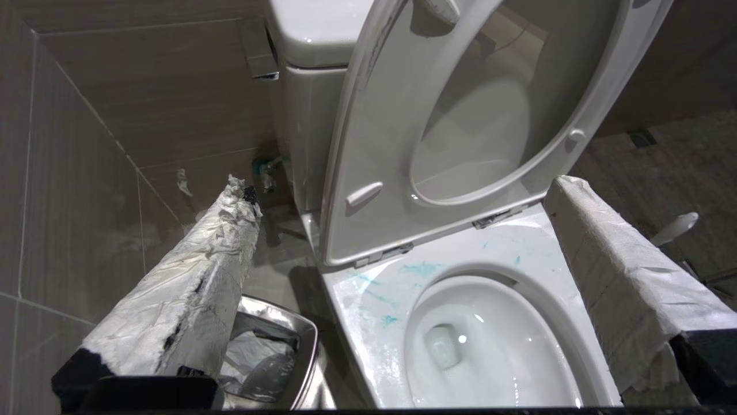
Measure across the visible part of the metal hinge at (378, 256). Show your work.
Actual size ≈ 10.0 cm
Edges: (354, 264), (413, 246)
Size in pixels = √((413 - 354)² + (264 - 246)²) = 62 px
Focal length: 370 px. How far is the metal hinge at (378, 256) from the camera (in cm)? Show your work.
Depth = focal length · actual size / size in pixels = 370 · 10.0 / 62 = 59.7 cm
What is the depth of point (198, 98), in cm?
67.2
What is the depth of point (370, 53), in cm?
29.7
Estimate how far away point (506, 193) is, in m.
0.60
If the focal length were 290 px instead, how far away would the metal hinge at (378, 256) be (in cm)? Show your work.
Depth = focal length · actual size / size in pixels = 290 · 10.0 / 62 = 46.8 cm
